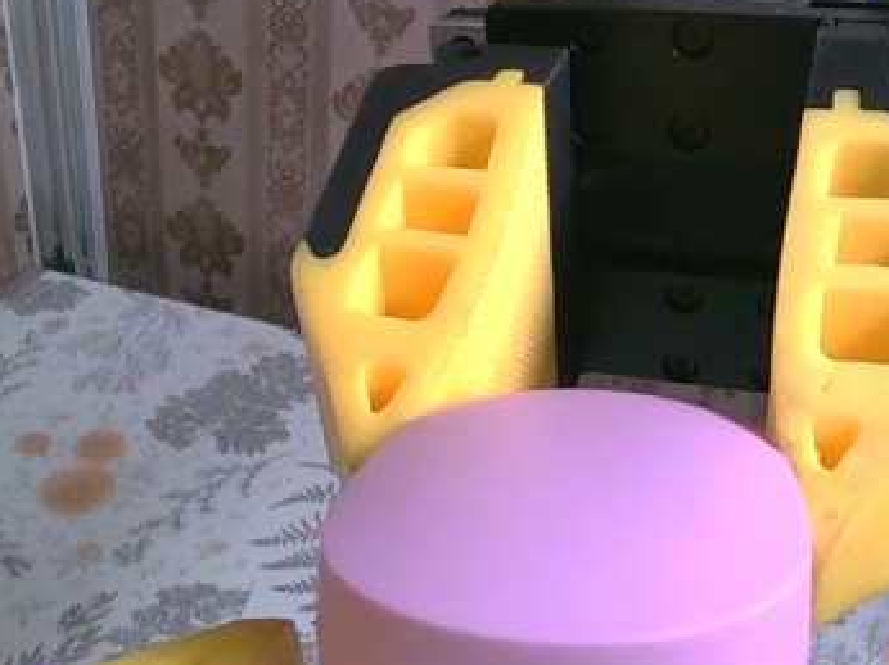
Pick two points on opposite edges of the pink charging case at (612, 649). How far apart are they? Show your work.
True size ≈ 3.6 cm
Edges: (322, 649), (810, 649)
Apparent size = 810 − 322 = 488 px
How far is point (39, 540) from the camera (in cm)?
53.9
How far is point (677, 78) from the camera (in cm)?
15.5
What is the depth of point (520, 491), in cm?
7.8
